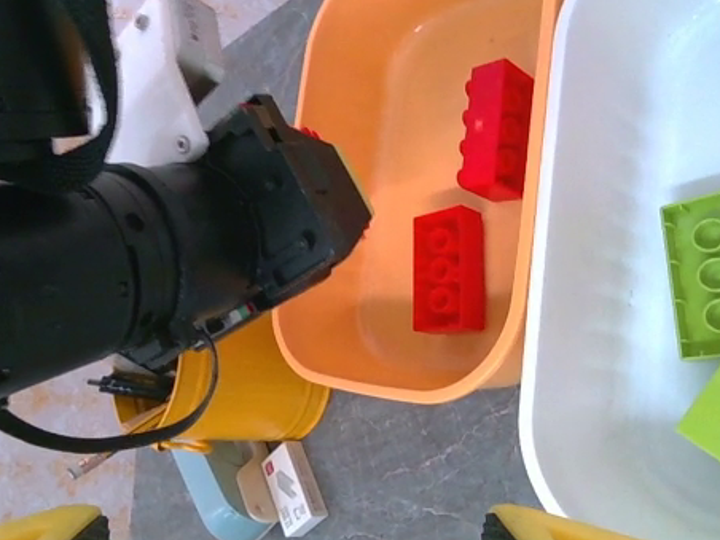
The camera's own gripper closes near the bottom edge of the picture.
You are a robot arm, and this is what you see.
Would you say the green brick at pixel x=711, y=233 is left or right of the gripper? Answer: I'd say right.
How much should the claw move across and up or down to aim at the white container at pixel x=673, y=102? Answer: Shift it 16.4 cm to the right and 3.3 cm up.
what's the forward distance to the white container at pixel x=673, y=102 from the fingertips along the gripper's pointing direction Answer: About 20.7 cm.
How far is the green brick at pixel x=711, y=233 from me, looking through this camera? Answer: Maybe 24.0 cm.
